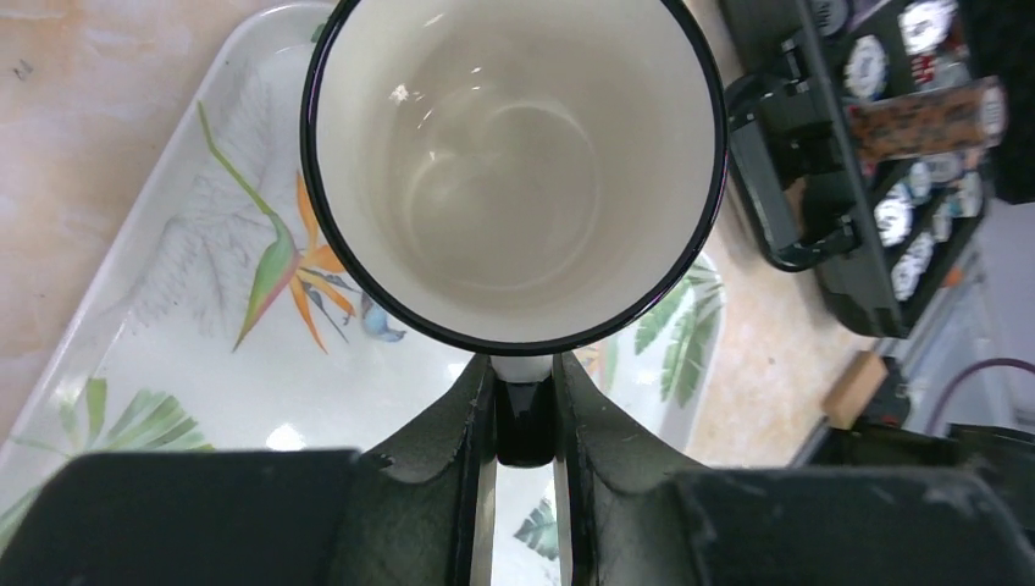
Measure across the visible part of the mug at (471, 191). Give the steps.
Physical size ≈ 8.7 cm
Edge pixels: (309, 191), (721, 191)
Size in the image = 721 − 309 = 412 px
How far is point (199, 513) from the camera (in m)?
0.032
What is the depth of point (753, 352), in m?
0.392
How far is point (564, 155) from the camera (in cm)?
14.1
